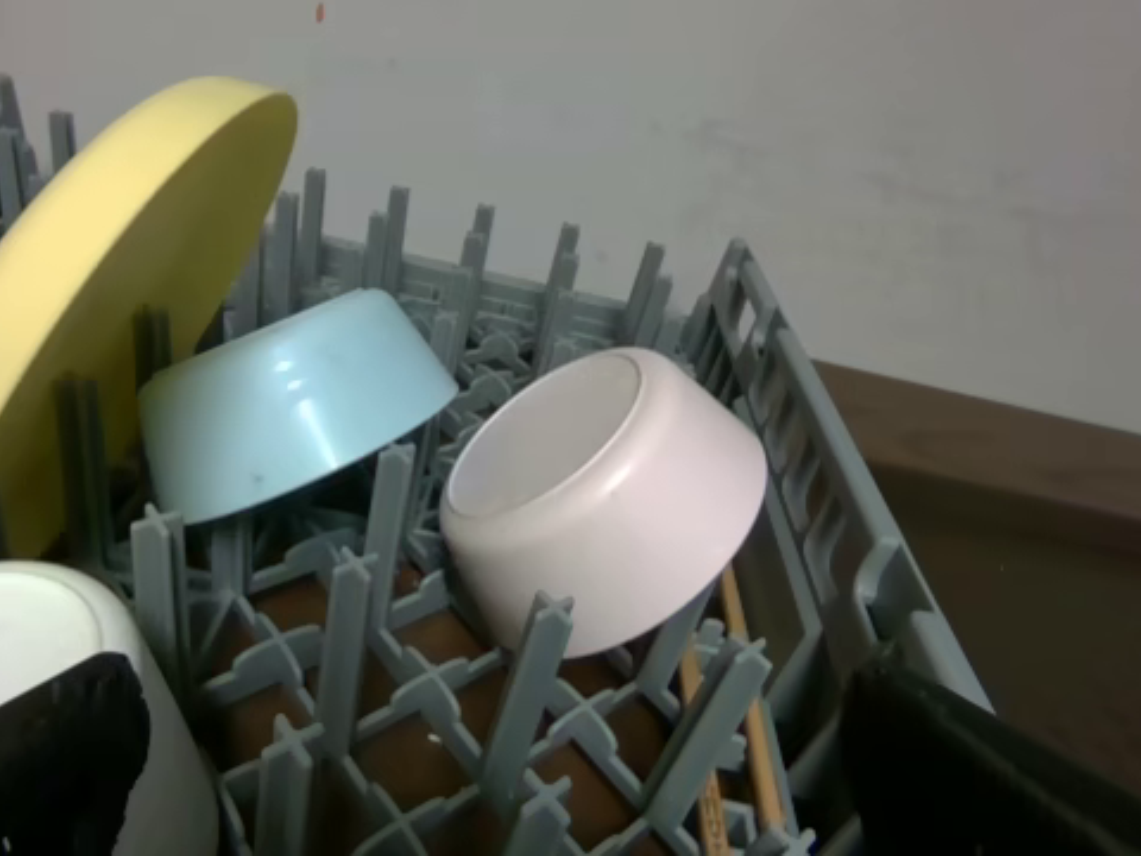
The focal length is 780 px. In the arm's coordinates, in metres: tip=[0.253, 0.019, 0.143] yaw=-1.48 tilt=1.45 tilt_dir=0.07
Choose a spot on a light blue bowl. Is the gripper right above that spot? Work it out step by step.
Light blue bowl: pixel (300, 395)
Spot straight below the gripper: below the picture
Offset right in the picture ≈ -0.047 m
Offset up in the picture ≈ 0.144 m
Picture right, in the arm's axes = (cos(yaw), sin(yaw)) = (cos(-1.48), sin(-1.48)) = (0.091, -0.996)
Picture up, in the arm's axes = (-sin(yaw), cos(yaw)) = (0.996, 0.091)
Move = offset right * picture right + offset up * picture up = -0.047 * (0.091, -0.996) + 0.144 * (0.996, 0.091) = (0.139, 0.060) m
Goal = tip + move = (0.253, 0.019) + (0.139, 0.060) = (0.392, 0.079) m
Distance to move = sqrt(0.139^2 + 0.060^2) = 0.151 m
Lined up (within 0.02 m)? 0.151 >= 0.02, so no
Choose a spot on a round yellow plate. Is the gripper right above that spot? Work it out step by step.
Round yellow plate: pixel (131, 236)
Spot straight below the gripper: below the picture
Offset right in the picture ≈ -0.078 m
Offset up in the picture ≈ 0.095 m
Picture right, in the arm's axes = (cos(yaw), sin(yaw)) = (cos(-1.48), sin(-1.48)) = (0.091, -0.996)
Picture up, in the arm's axes = (-sin(yaw), cos(yaw)) = (0.996, 0.091)
Move = offset right * picture right + offset up * picture up = -0.078 * (0.091, -0.996) + 0.095 * (0.996, 0.091) = (0.088, 0.086) m
Goal = tip + move = (0.253, 0.019) + (0.088, 0.086) = (0.341, 0.105) m
Distance to move = sqrt(0.088^2 + 0.086^2) = 0.123 m
Lined up (within 0.02 m)? 0.123 >= 0.02, so no
